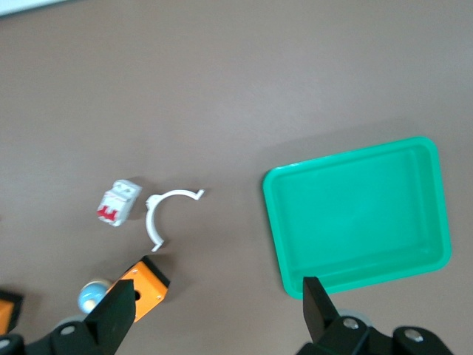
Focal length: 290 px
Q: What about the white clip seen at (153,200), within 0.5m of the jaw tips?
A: yes
